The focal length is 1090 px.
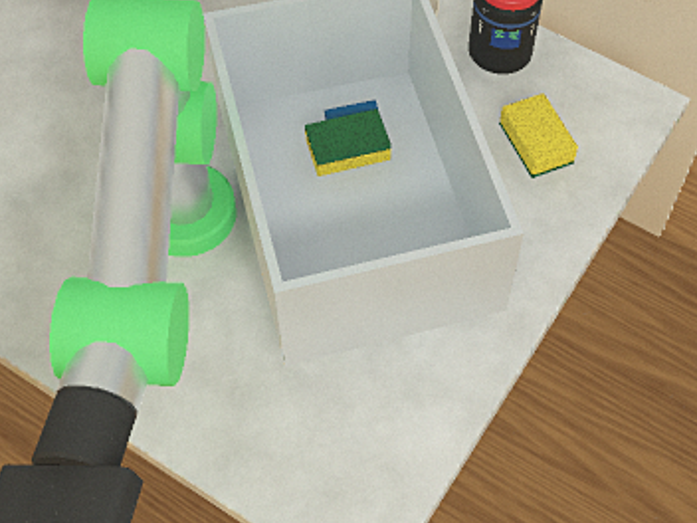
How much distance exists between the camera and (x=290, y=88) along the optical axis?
1.403 meters

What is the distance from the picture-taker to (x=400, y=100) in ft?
4.627

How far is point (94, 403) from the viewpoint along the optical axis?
890 millimetres

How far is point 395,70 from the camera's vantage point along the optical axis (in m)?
1.424

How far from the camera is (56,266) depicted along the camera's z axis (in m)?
1.296

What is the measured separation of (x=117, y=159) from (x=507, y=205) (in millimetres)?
397

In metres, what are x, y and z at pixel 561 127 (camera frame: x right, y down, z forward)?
(0.266, -0.167, 1.344)

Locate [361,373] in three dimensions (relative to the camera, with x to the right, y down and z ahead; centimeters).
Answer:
(1.5, 12.4, 122.1)

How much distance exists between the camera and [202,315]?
1.260 meters

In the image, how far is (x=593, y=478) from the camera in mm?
1838

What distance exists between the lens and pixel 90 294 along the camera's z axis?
93.3 centimetres

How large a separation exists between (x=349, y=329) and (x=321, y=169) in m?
0.239

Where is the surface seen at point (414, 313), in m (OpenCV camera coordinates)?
(0.073, 0.058, 1.201)

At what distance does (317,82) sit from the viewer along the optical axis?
55.36 inches
